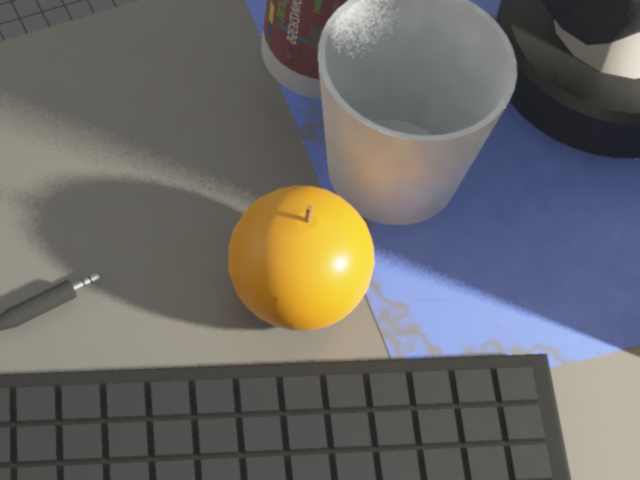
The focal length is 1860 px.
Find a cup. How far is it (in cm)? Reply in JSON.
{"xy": [413, 93], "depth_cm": 89.3}
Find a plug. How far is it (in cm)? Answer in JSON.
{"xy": [43, 302], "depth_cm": 82.5}
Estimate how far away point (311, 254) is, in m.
0.80
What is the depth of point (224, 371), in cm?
80.8
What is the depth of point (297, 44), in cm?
88.6
